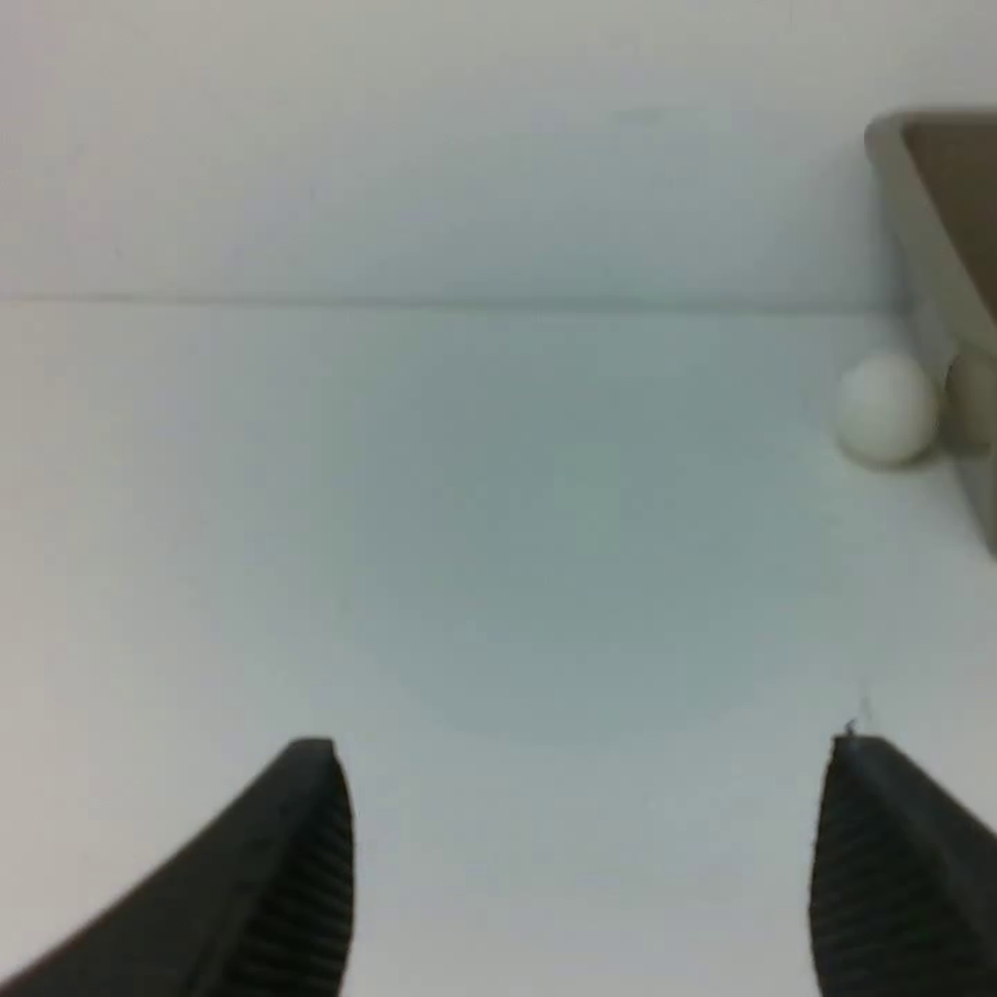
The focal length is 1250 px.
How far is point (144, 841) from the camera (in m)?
0.331
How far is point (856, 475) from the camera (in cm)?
48.1
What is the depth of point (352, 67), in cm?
53.3
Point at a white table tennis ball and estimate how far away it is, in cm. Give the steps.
Position in the image: (889, 403)
Edges: (886, 352), (886, 465)
Apparent size = 465 - 352 = 113 px
Physical size: about 4.3 cm
Distance = focal length * physical size / apparent size = 1250 * 4.3 / 113 = 47.6 cm
